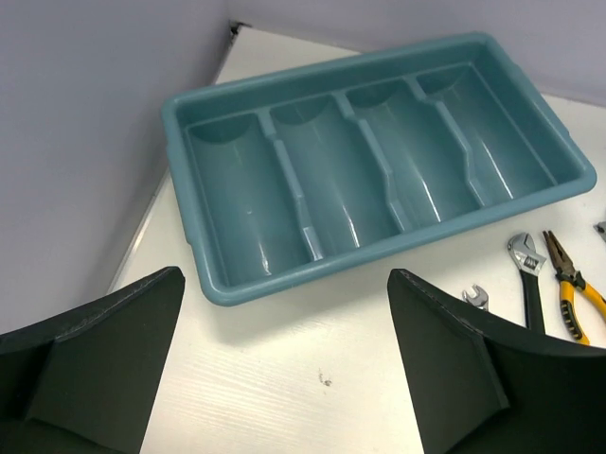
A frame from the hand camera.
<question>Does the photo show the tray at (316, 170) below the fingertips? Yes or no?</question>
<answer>No.</answer>
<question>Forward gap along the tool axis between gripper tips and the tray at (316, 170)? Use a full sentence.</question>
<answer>In the pointing direction, the distance still to close between the jaws and the tray at (316, 170) is 0.328 m.</answer>
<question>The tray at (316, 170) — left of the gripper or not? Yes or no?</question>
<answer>no</answer>
